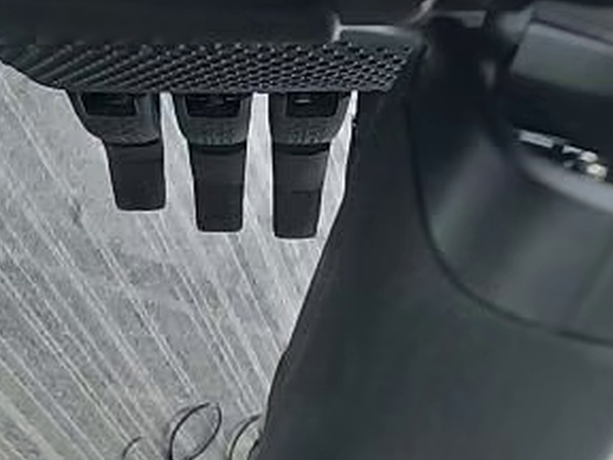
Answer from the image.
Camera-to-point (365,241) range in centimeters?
6.7
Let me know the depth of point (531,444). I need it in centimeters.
6.7
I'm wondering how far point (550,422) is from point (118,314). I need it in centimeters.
79.9
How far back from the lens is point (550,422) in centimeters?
6.6
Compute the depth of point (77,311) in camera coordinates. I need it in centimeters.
77.4
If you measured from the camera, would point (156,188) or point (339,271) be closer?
point (339,271)
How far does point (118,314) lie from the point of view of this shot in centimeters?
81.4
